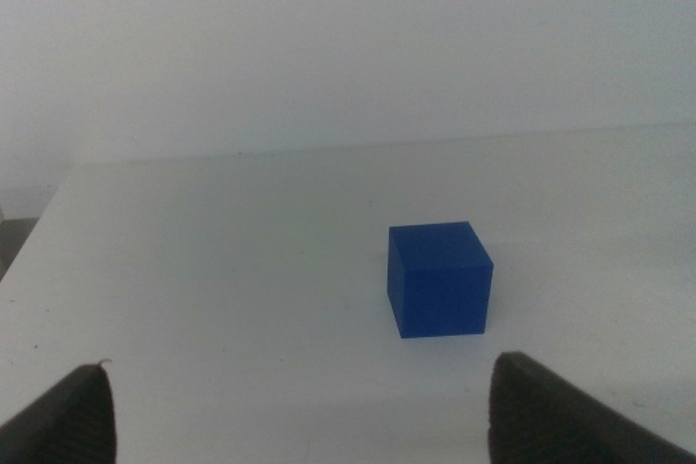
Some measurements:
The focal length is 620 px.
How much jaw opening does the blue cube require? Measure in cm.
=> Roughly 6.1 cm.
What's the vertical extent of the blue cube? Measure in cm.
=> Roughly 4.9 cm.
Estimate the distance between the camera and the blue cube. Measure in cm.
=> Roughly 34.8 cm.
